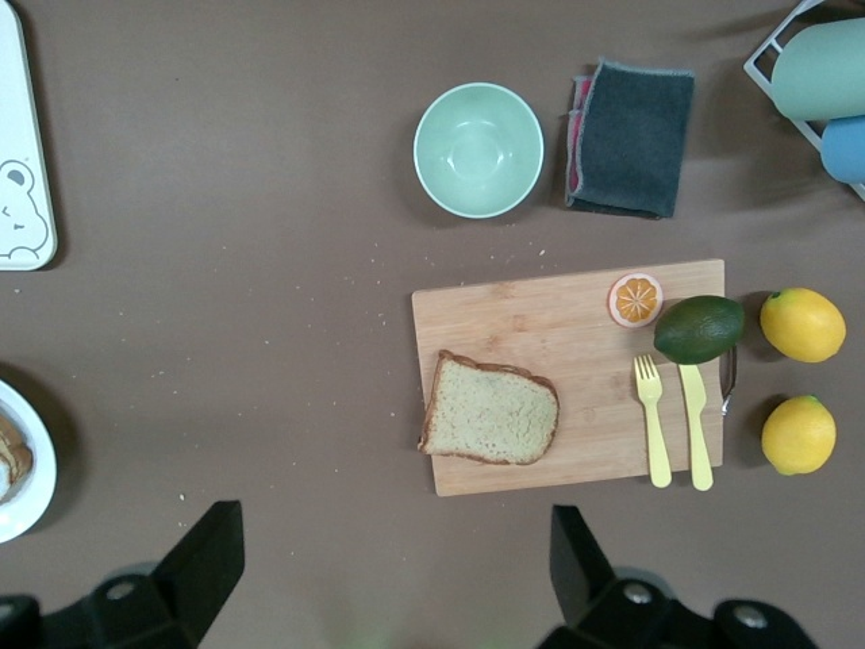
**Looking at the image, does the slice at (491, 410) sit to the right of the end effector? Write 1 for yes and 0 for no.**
1

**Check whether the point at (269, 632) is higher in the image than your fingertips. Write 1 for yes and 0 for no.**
0

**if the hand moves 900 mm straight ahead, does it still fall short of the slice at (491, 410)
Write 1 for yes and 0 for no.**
0

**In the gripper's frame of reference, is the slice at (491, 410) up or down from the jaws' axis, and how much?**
75 mm down

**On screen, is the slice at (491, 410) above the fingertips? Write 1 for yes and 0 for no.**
1

